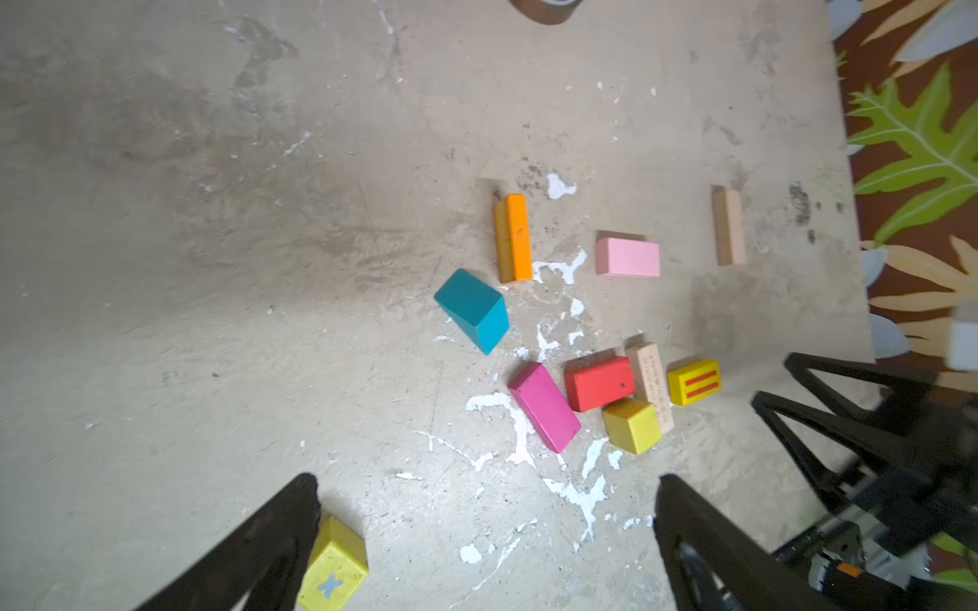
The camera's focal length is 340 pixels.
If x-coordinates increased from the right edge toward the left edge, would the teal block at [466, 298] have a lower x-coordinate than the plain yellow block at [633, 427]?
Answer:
no
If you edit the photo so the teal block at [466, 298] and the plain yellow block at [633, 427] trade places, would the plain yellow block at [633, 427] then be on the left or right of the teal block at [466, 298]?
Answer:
left
